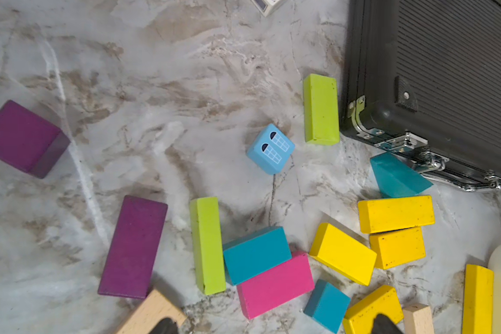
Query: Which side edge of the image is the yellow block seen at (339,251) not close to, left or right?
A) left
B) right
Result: A
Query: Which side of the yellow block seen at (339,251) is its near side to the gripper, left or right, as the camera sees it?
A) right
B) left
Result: B
